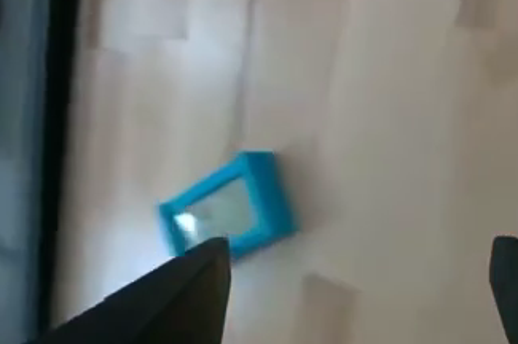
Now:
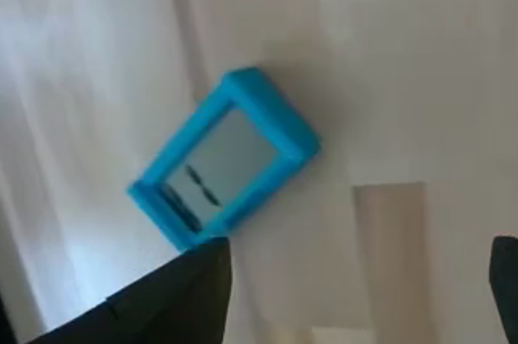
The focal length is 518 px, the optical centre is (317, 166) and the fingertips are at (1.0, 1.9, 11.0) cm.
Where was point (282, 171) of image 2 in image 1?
[254, 239]
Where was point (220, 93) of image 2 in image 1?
[236, 163]
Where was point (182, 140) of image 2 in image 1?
[199, 188]
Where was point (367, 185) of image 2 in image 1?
[319, 275]
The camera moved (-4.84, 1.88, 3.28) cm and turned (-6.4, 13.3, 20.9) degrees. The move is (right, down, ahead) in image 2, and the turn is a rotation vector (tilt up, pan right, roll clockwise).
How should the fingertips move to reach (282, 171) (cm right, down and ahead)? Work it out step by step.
In image 1: (254, 239)
Lens distortion: small
With the camera's turn undone = (254, 239) rotated by (6.4, -13.3, -20.9) degrees = (152, 225)
Parallax in x = 152 - 282 = -130 px
Pixels from centre = 152 - 317 = -165 px
Depth = (focal length · move right - pixels from centre · move ahead) / parallax = (518 · (-4.84) - (-165) · 3.28) / (-130) = (-2507.12 - (-541.2)) / (-130) = -1965.92 / (-130) = 15.1 cm
Right of the camera = (x - centre x) · depth / focal length = (282 - 317) · 15.1 / 518 = -1.0 cm
Down from the camera = (y - centre y) · depth / focal length = (171 - 166) · 15.1 / 518 = 0.1 cm
Offset = (right, down, depth) - fingertips = (-1.0, 0.1, 15.1) - (1.0, 1.9, 11.0) = (-2.0, -1.8, 4.1) cm
Would closing now pinch that exact spot? no
